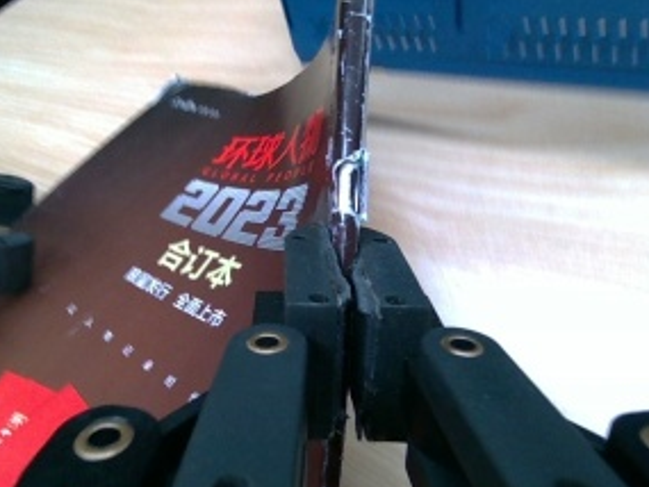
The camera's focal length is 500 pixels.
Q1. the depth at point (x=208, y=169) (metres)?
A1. 0.220 metres

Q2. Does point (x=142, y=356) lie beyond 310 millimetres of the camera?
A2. No

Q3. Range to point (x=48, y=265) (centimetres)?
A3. 20.2 centimetres

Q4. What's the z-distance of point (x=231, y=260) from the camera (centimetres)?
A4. 18.4 centimetres

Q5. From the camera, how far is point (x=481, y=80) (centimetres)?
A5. 22.1 centimetres

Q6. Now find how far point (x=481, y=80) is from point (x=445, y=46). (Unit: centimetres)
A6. 2.3 centimetres

